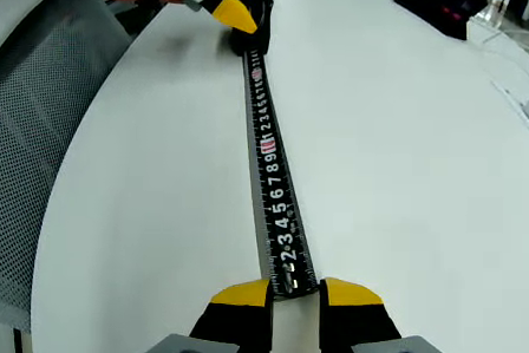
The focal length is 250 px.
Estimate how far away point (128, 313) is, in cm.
10.0
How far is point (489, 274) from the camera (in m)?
0.12
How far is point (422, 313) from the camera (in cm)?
11.3
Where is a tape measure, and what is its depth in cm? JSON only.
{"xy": [289, 262], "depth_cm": 12.1}
